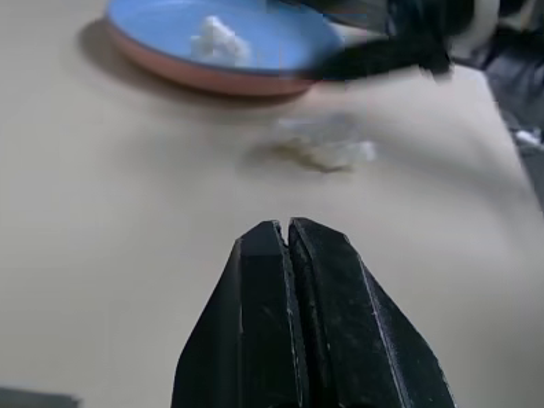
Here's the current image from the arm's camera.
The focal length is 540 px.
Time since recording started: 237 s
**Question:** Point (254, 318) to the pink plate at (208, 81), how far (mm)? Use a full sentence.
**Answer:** From point (254, 318) to the pink plate at (208, 81) it is 330 mm.

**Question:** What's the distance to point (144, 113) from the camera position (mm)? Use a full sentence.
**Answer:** By my estimate, point (144, 113) is 347 mm from the camera.

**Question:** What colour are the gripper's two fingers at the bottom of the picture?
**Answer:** The gripper's fingers are black.

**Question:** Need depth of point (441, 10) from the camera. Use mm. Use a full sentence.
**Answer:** The camera is separated from point (441, 10) by 290 mm.

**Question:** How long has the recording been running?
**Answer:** The recording has been running for 237 seconds.

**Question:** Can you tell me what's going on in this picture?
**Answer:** A closed gripper points across a pale tabletop towards a crumpled whitish item and a round dish holding another white lump, with a blurred dark object reaching in at the upper right.

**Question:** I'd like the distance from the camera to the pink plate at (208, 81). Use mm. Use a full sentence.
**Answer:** The pink plate at (208, 81) has a depth from the camera of 378 mm.

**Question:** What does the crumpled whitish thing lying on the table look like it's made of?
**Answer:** Possibly thin plastic or paper

